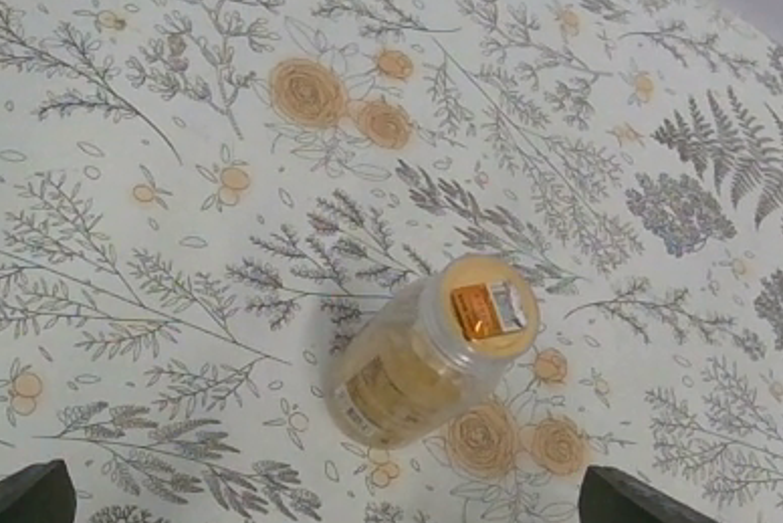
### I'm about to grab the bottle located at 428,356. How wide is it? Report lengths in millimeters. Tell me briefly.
That'd be about 48mm.

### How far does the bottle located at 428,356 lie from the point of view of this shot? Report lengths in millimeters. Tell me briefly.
It's roughly 292mm from the lens.

